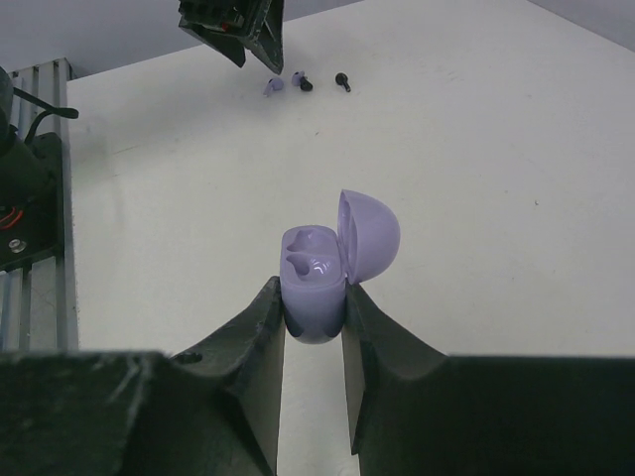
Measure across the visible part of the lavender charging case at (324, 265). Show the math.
True size ≈ 4.8 cm
Edges: (285, 318), (375, 199)
Size in pixels = √((375 − 285)² + (318 − 199)²) = 149 px
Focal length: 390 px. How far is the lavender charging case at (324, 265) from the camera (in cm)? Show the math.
Distance from the camera = focal length × true size ÷ size in pixels = 390 × 4.8 ÷ 149 = 12.6 cm
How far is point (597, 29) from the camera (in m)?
0.551
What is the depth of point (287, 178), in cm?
39.8
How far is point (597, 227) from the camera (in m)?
0.333
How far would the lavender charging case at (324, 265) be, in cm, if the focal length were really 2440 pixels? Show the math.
Distance from the camera = focal length × true size ÷ size in pixels = 2440 × 4.8 ÷ 149 = 78.6 cm
